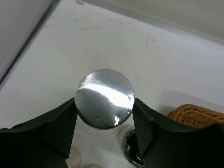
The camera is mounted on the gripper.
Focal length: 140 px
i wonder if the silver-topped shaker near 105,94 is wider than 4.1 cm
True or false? True.
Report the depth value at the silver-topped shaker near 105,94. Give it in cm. I'd say 13.1 cm.
